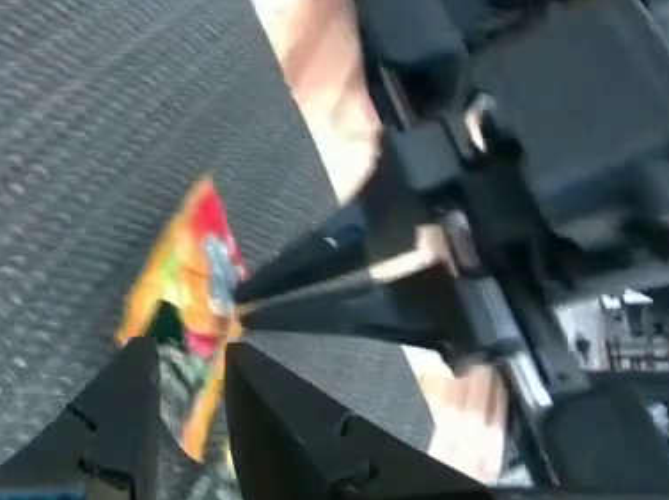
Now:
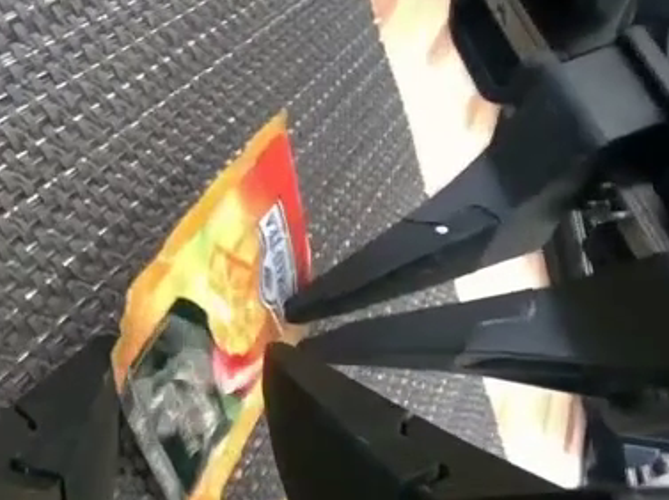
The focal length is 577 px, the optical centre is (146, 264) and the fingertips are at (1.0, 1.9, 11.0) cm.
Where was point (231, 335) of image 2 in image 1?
[197, 321]
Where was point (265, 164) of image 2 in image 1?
[202, 210]
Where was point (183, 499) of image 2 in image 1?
[181, 430]
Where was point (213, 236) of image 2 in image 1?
[177, 259]
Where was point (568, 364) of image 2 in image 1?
[401, 328]
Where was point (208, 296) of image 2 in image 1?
[179, 297]
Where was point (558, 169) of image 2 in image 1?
[400, 202]
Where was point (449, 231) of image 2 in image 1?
[335, 242]
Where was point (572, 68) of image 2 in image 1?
[407, 138]
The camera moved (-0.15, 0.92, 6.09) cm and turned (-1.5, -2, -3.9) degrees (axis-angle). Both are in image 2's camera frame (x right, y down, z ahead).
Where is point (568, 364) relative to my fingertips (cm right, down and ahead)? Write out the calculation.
Match in image 1: (401, 328)
Lens distortion: small
Corrected for the turn = (401, 328) rotated by (1.5, 2, 3.9) degrees = (420, 332)
Parallax in x = 420 − 568 = -148 px
Pixels from centre = 420 − 146 = 274 px
Depth = (focal length × move right − pixels from centre × move ahead) / parallax = (577 × (-0.15) − 274 × 6.09) / (-148) = (-86.55 − 1668.66) / (-148) = -1755.21 / (-148) = 11.9 cm
Right of the camera = (x − centre x) × depth / focal length = (568 − 146) × 11.9 / 577 = 8.7 cm
Down from the camera = (y − centre y) × depth / focal length = (364 − 264) × 11.9 / 577 = 2.1 cm
Offset = (right, down, depth) − fingertips = (8.7, 2.1, 11.9) − (1.0, 1.9, 11.0) = (7.7, 0.2, 0.9) cm
Between the fingers? no
